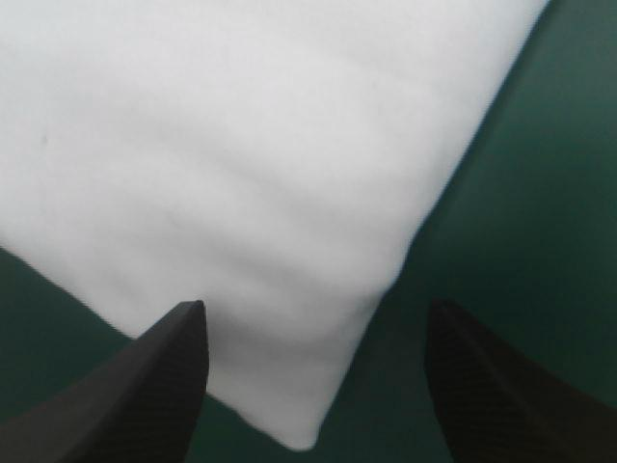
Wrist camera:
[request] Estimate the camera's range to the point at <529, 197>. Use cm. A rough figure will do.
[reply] 13
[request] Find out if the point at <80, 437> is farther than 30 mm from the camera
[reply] Yep.
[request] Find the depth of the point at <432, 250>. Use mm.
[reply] 142
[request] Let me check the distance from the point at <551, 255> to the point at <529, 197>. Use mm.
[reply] 16
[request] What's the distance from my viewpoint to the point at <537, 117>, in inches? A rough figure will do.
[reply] 5
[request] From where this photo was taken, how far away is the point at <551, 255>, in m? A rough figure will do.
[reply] 0.13
